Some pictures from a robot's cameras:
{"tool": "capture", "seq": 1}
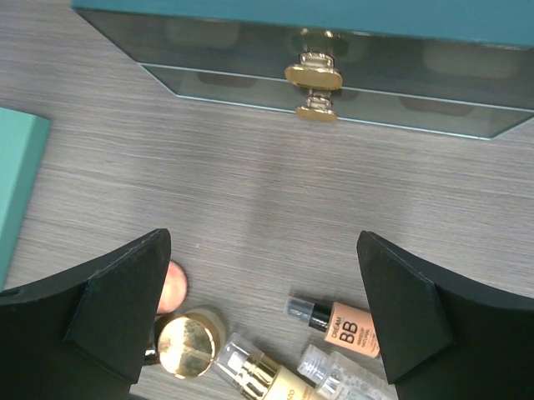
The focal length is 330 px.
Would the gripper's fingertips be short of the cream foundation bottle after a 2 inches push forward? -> Nope.
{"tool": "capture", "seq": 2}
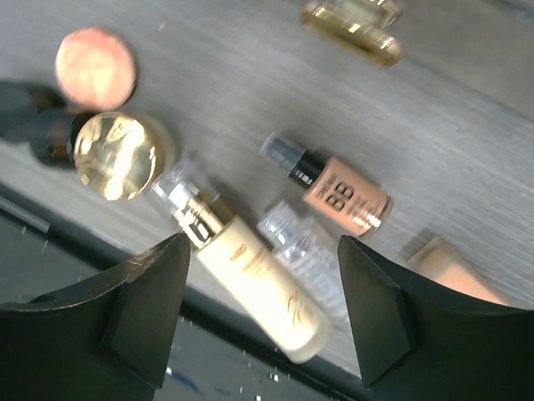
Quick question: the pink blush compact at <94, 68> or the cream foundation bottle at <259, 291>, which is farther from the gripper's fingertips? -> The pink blush compact.
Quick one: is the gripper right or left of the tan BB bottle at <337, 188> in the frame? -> Left.
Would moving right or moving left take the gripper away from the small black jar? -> Right.
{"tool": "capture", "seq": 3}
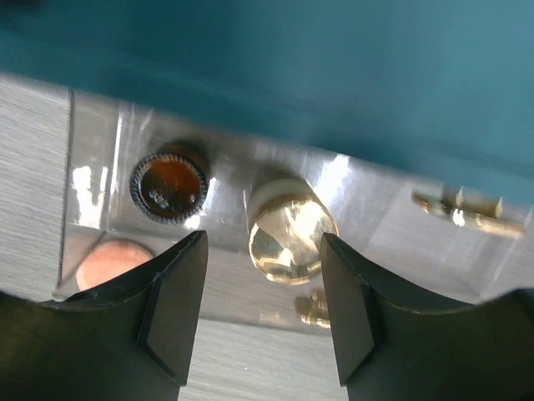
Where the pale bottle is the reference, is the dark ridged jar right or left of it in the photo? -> Left.
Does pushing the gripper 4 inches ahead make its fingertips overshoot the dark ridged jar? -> Yep.
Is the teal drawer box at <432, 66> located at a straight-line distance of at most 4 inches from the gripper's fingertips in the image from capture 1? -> Nope.
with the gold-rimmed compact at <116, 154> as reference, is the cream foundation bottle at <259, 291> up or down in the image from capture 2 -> Down.
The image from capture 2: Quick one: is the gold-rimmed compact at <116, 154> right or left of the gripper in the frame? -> Left.
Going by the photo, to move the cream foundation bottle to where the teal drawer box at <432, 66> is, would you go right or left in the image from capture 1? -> Right.
